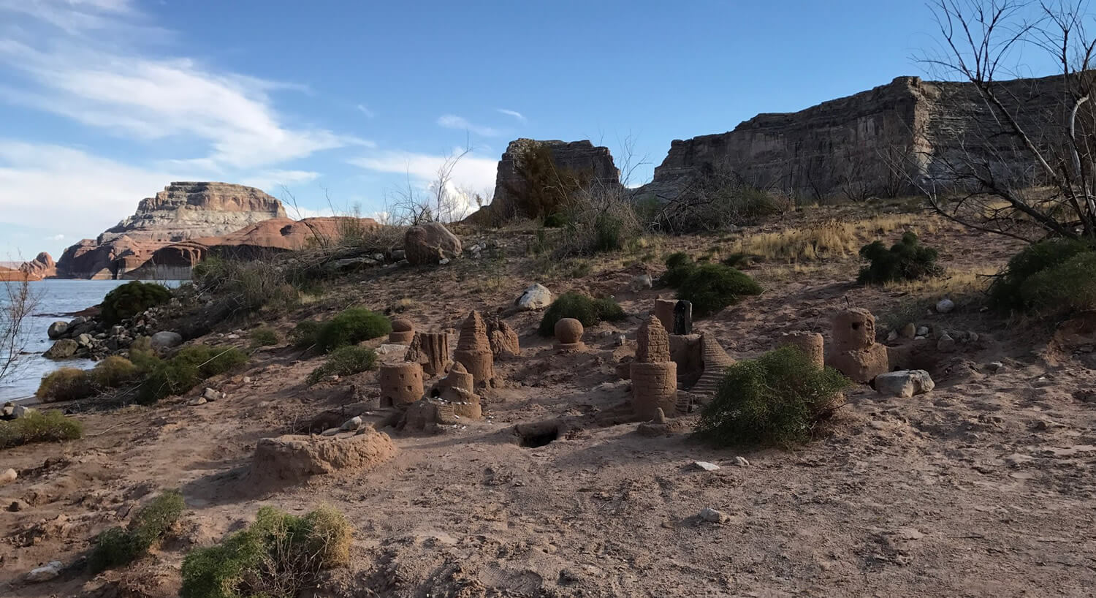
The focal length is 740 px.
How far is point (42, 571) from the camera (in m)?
4.992
